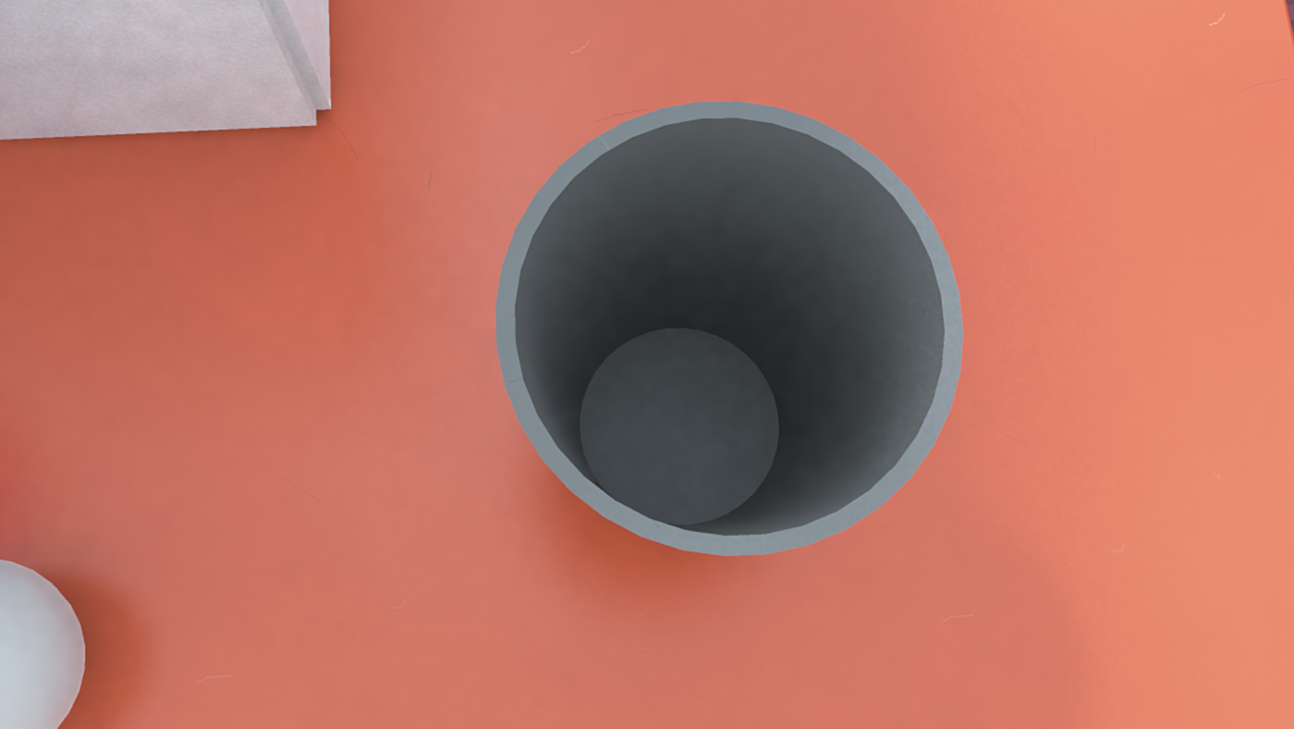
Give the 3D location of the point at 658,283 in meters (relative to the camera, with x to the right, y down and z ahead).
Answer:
(0.002, -0.017, 0.263)

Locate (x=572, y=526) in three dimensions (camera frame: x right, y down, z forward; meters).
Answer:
(-0.017, 0.037, 0.282)

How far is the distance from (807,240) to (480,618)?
0.370 feet

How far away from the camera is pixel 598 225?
222 millimetres

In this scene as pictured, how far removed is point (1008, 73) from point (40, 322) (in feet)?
0.791

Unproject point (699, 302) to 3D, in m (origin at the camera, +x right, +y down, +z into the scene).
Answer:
(0.012, -0.014, 0.275)

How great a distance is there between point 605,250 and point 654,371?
0.058 meters

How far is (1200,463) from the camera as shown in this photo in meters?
0.294

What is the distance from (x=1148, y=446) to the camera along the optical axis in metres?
0.294

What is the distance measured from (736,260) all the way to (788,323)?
0.064 ft

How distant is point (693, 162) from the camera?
0.709 feet

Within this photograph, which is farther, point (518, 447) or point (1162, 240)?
point (1162, 240)

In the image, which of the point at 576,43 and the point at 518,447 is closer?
the point at 518,447

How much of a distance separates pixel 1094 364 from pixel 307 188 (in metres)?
0.193

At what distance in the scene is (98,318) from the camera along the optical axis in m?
0.286

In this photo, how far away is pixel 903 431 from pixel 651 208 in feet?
0.207

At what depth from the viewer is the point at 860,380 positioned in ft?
0.768

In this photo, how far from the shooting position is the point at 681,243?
24.7 centimetres

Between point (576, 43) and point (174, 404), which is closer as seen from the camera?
point (174, 404)

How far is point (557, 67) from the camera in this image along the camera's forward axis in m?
0.307

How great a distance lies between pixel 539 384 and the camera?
0.215 metres
